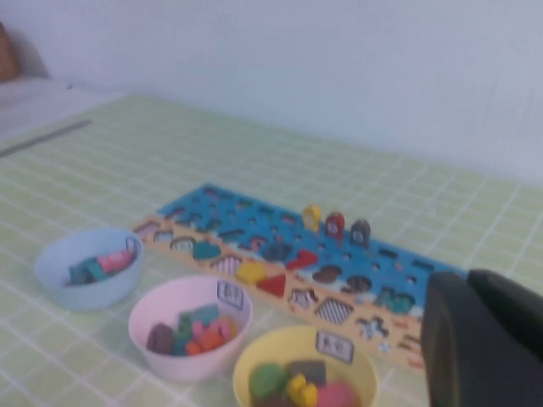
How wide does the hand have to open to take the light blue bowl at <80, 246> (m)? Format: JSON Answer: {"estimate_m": 0.113}
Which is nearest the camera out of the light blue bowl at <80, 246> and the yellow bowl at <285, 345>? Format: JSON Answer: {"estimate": "yellow bowl"}
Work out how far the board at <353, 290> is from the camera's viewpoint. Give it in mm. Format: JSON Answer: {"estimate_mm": 589}
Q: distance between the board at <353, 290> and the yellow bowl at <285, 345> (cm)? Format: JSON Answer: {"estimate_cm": 13.7}
